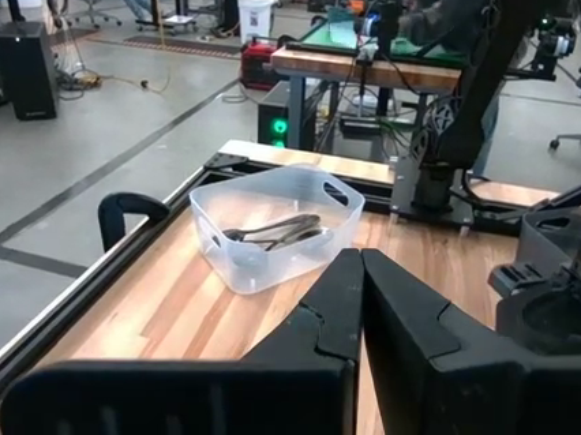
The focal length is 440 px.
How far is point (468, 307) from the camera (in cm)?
52.9
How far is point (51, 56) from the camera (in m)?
3.155
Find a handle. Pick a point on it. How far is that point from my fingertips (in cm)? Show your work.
Where the fingertips would meet: at (363, 270), depth ≈ 11.0 cm
Handle: at (120, 203), depth ≈ 60.2 cm
Forward = object depth - fingertip depth = 60.2 - 11.0 = 49.2 cm
Right of the fingertips ≈ -28.5 cm
Down from the fingertips ≈ -0.4 cm
Straight-line distance = sqrt(forward^2 + right^2 + down^2) = sqrt(49.2^2 + (-28.5)^2 + (-0.4)^2) = 56.9 cm
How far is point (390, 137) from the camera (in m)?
2.572
